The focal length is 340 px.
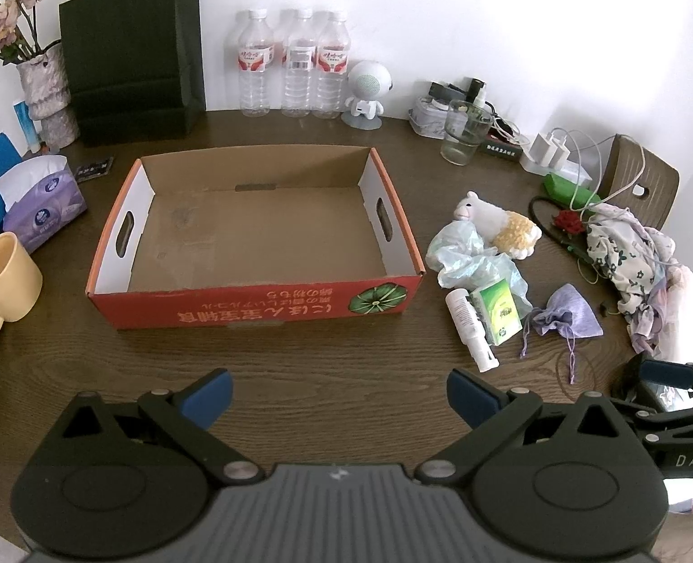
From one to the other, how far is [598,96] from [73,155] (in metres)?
1.224

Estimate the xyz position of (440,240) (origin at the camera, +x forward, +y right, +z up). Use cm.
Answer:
(38.5, 11.0, 4.8)

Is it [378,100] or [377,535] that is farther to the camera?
[378,100]

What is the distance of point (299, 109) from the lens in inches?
23.96

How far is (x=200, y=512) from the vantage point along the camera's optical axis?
0.043 metres

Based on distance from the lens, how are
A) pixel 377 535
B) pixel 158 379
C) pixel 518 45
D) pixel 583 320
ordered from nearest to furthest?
pixel 377 535 → pixel 158 379 → pixel 583 320 → pixel 518 45

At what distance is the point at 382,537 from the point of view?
4.1 centimetres

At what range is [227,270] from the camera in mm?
371

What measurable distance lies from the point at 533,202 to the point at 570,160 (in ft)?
1.227

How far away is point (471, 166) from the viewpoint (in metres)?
0.597

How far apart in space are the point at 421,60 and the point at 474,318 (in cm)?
53.3

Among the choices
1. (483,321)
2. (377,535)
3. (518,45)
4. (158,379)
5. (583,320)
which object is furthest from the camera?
(518,45)

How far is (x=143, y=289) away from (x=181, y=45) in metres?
0.395

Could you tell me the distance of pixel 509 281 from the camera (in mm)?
373

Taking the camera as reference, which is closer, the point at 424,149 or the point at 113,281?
the point at 113,281

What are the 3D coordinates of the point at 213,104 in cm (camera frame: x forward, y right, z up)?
(60.3, -27.7, 37.5)

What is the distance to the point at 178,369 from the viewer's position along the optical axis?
29.5cm

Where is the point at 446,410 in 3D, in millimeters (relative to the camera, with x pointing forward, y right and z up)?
(311, 101, -128)

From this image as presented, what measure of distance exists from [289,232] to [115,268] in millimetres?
217

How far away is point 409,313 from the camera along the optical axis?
37.3cm

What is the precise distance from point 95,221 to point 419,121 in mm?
612

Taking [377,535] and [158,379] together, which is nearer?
[377,535]

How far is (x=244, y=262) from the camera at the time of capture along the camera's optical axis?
0.381 meters
